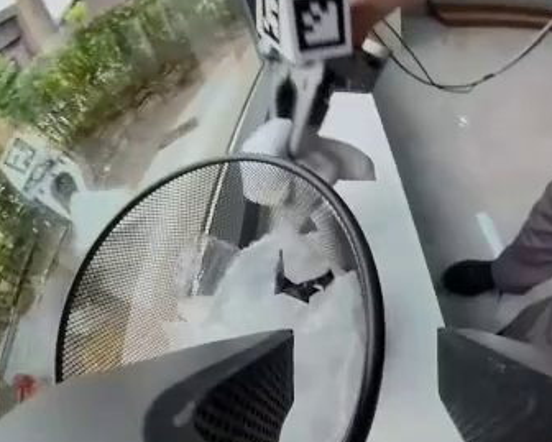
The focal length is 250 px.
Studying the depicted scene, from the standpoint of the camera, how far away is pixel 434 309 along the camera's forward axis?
27.0 centimetres

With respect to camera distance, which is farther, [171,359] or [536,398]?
[171,359]

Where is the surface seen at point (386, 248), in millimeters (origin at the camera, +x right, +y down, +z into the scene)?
(162, 43, 343)

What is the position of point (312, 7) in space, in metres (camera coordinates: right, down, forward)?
(0.016, -0.167, 0.160)

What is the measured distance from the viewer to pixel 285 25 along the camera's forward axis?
0.169 meters

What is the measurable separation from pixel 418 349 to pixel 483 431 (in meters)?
0.255

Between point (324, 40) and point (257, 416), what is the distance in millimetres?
243

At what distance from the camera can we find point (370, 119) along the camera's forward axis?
49.9 cm

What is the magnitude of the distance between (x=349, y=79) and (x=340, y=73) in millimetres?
21

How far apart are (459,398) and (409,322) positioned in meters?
0.250

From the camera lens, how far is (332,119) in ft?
1.779

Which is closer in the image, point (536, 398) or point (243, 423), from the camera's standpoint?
point (536, 398)

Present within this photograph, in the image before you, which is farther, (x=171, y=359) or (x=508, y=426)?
(x=171, y=359)

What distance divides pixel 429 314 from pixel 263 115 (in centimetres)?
53.4

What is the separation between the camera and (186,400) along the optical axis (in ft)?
0.170

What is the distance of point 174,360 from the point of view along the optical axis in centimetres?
7.1

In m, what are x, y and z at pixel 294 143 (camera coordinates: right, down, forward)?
(0.018, -0.086, 0.273)

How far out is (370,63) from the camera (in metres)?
0.242

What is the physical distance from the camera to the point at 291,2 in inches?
6.10

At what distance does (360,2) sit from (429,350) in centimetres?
41.2

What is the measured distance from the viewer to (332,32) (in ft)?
0.575
